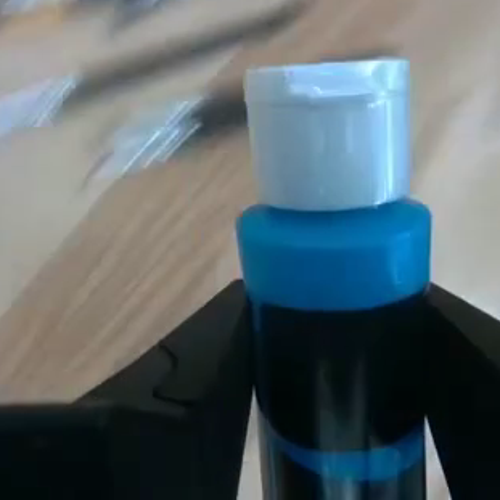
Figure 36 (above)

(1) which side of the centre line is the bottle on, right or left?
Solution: right
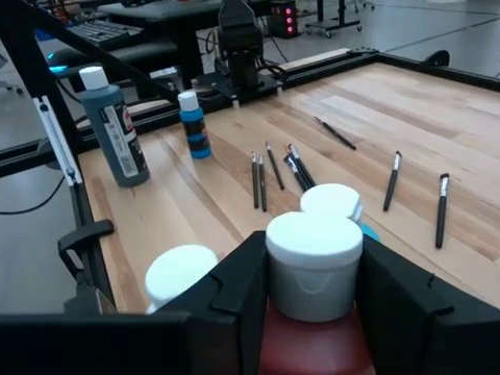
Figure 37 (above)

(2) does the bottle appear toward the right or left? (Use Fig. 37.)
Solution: left
